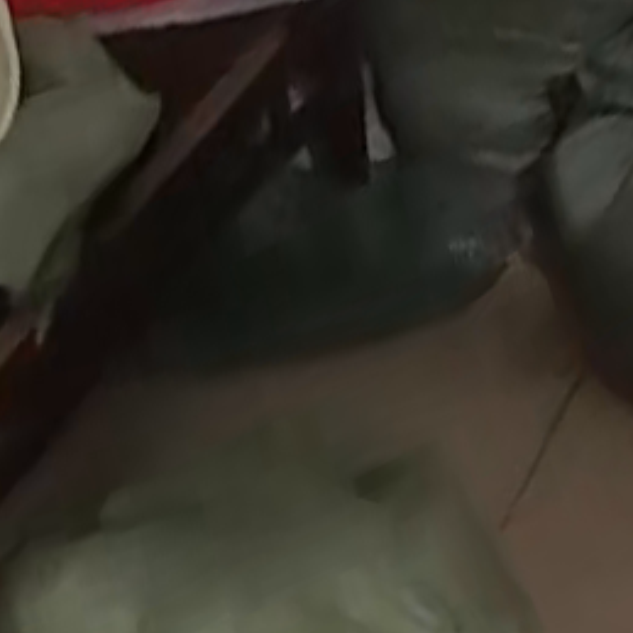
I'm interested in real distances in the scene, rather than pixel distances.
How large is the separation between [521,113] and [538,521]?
702 millimetres

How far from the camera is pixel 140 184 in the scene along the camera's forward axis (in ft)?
4.809

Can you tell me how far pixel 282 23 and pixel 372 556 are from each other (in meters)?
0.630

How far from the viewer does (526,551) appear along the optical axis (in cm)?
166.2

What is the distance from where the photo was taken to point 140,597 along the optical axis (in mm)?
1368

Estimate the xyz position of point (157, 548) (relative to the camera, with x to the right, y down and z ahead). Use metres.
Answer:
(-0.147, 0.214, 1.379)

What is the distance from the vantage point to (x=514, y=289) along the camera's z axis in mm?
2063

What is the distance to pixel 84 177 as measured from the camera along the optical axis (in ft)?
5.529

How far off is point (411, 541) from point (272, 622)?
263 mm

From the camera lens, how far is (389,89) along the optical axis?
2031 mm

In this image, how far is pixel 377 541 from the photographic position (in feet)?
4.973

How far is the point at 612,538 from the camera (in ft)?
5.508

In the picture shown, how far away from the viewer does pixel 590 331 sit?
1.804 metres

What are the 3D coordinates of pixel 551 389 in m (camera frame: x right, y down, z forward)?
(0.309, 0.096, 1.965)

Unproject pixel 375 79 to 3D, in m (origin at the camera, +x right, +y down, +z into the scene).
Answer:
(0.078, -0.311, 2.012)
